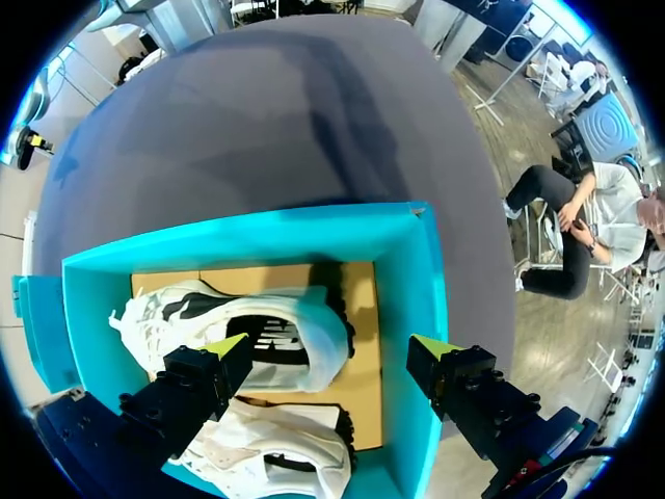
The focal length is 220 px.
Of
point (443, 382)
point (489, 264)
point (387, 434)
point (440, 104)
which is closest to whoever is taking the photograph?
point (443, 382)

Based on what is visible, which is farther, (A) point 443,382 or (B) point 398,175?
(B) point 398,175

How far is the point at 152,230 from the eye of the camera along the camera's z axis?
0.247m

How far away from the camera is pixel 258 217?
0.111 metres

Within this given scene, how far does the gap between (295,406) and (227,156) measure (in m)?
0.339

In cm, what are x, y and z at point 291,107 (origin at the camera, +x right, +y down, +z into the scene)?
(-5.9, -22.1, 27.4)

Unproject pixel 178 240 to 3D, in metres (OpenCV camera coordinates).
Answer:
(-0.096, -0.009, 0.114)

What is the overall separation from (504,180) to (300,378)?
66.19 inches

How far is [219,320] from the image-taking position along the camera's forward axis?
144 mm

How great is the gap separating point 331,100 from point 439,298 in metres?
0.315

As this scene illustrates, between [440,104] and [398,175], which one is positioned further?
[440,104]

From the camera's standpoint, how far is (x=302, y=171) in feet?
0.859

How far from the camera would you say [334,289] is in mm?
242

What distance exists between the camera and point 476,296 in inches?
9.89

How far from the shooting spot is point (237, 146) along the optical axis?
264mm

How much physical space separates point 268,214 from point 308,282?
0.140m

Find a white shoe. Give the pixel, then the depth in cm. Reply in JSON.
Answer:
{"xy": [302, 337], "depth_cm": 12.8}

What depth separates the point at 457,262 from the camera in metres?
0.255
